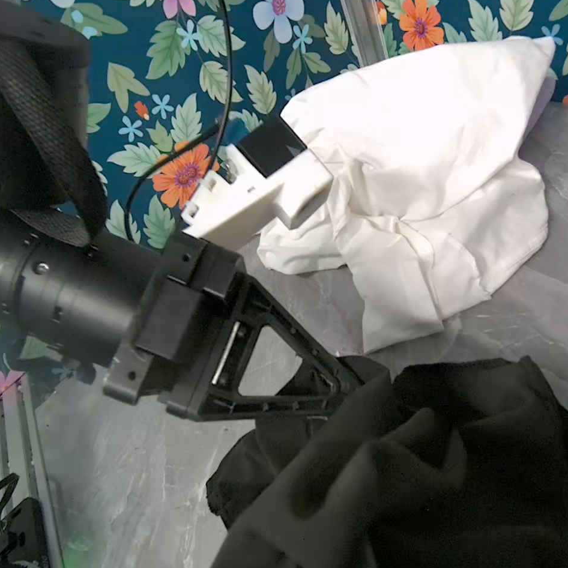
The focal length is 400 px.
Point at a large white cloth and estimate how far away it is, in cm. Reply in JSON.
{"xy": [430, 218], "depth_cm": 39.4}
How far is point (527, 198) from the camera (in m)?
0.390
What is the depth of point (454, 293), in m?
0.351
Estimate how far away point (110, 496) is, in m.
0.406
